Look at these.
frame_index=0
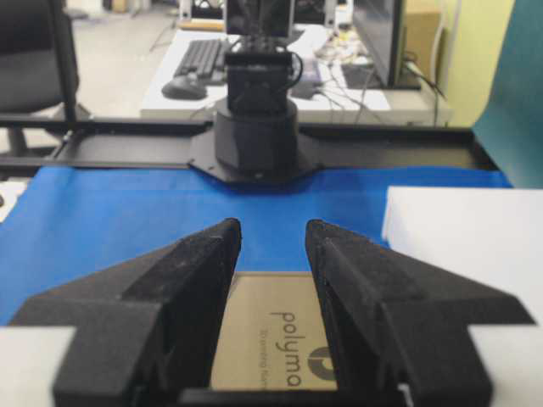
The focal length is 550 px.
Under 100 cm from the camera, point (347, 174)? Yep
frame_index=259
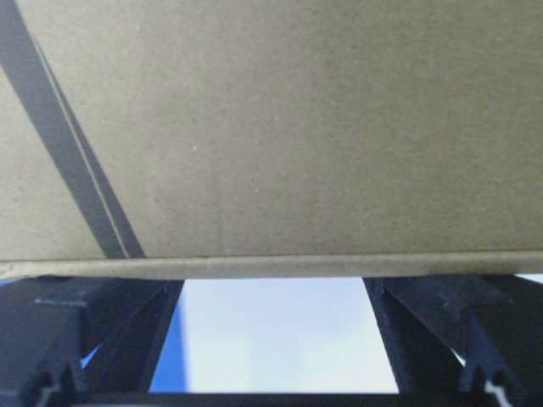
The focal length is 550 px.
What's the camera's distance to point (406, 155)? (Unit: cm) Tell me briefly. 9.3 cm.
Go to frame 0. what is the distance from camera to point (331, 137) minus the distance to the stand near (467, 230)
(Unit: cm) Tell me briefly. Roughly 32.8 cm farther from the camera.
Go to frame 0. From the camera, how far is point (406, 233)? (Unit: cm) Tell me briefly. Close to 58.8 cm.
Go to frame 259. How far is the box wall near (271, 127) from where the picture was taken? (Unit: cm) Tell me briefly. Maybe 9.1 cm.
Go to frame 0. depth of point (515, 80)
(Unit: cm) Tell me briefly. Close to 77.5 cm.
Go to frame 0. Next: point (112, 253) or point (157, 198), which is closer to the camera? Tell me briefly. The nearer one is point (112, 253).
